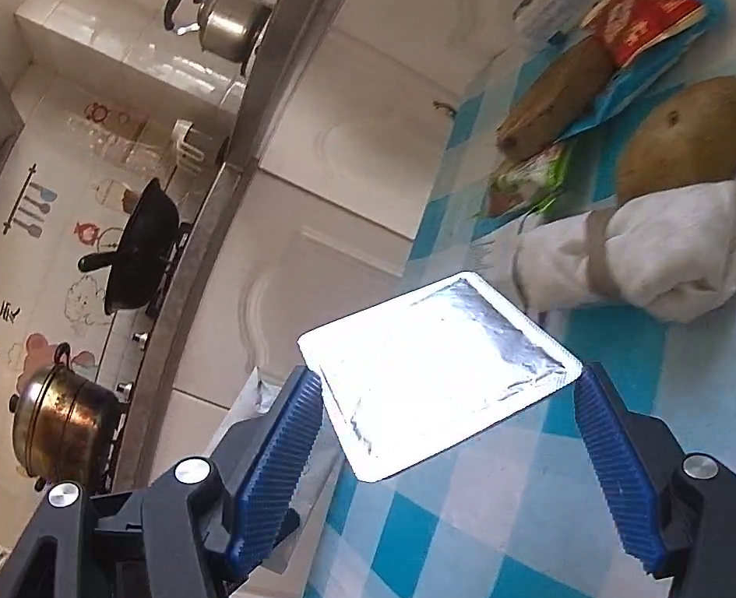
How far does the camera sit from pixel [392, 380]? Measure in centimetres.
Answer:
About 12.5 cm
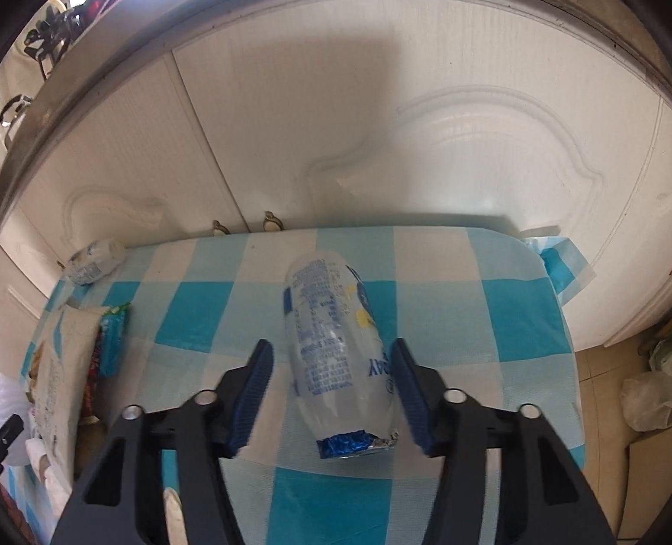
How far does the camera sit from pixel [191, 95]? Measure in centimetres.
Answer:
About 12.7 cm
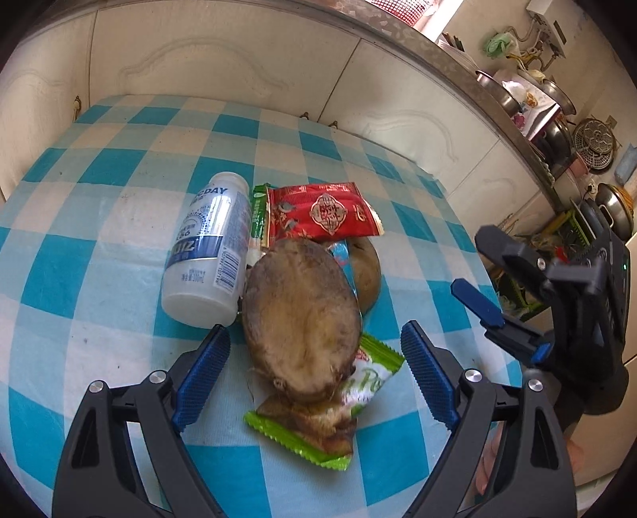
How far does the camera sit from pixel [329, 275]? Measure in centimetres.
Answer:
About 13.1 cm
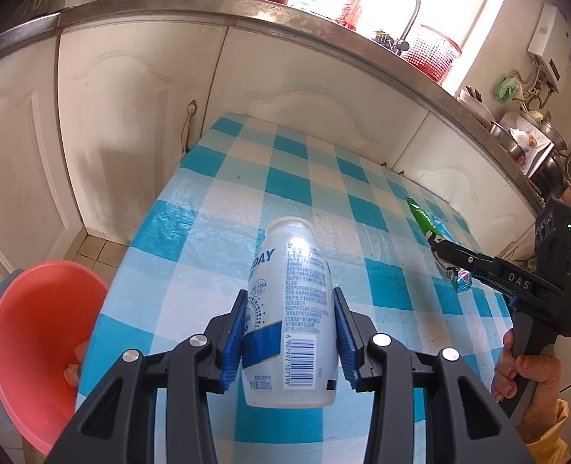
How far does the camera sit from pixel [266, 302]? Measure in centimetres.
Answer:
About 9.2 cm
